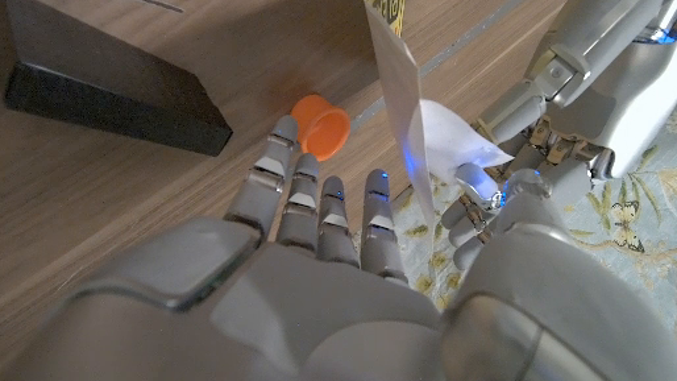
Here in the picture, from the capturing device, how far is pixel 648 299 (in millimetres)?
408

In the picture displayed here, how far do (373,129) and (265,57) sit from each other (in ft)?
0.629

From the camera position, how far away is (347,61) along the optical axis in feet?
1.000

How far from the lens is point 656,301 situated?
0.405m

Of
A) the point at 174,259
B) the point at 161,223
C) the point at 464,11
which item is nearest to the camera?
the point at 174,259

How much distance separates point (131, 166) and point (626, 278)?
0.664m

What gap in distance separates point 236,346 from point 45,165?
231mm

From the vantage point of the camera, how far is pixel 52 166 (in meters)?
0.211

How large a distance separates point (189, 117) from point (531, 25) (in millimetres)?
613

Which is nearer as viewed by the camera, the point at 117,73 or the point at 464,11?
the point at 117,73

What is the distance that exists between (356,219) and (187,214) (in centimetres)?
31.0

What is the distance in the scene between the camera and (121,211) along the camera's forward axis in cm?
25.9

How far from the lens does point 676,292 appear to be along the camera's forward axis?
15.83 inches

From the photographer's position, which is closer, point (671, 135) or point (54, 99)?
point (54, 99)

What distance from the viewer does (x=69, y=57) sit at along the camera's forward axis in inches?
5.75

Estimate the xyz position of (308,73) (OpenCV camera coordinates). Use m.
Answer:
(-0.026, -0.103, 0.285)

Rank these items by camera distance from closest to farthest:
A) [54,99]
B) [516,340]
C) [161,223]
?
1. [516,340]
2. [54,99]
3. [161,223]

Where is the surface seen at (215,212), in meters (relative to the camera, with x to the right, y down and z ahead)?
(-0.126, 0.022, 0.321)

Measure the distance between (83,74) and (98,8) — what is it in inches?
2.29

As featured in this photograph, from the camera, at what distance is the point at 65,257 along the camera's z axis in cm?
25.4

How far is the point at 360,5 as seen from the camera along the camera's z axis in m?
0.274

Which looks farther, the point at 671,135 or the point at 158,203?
the point at 671,135

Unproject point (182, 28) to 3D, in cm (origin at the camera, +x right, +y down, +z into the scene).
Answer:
(-10.0, -9.7, 20.5)
